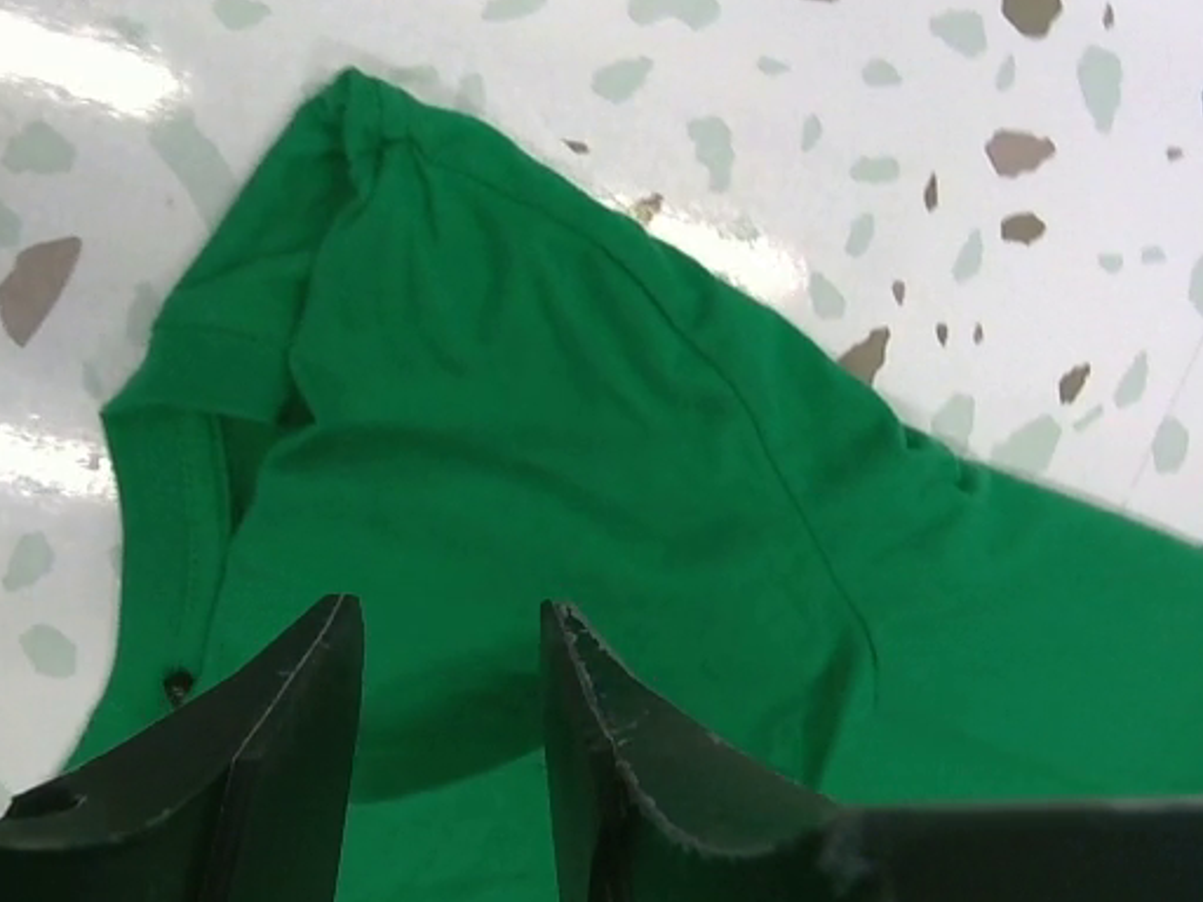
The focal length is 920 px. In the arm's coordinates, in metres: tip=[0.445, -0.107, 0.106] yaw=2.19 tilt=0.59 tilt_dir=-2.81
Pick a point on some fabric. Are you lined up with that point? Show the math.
Fabric: pixel (433, 391)
Going straight down, the gripper lands at: (397, 471)
Gap right in the image ≈ 0.010 m
Gap up in the image ≈ 0.020 m
Image right, in the arm's axes = (cos(yaw), sin(yaw)) = (cos(2.19), sin(2.19)) = (-0.580, 0.814)
Image up, in the arm's axes = (-sin(yaw), cos(yaw)) = (-0.814, -0.580)
Move = gap right × image right + gap up × image up = 0.010 × (-0.580, 0.814) + 0.020 × (-0.814, -0.580) = (-0.022, -0.003) m
Goal = tip + move = (0.445, -0.107) + (-0.022, -0.003) = (0.423, -0.110) m
Length of the move = √((-0.022)² + (-0.003)²) = 0.022 m
Lined up (within 0.02 m)? 0.022 ≥ 0.02, so no
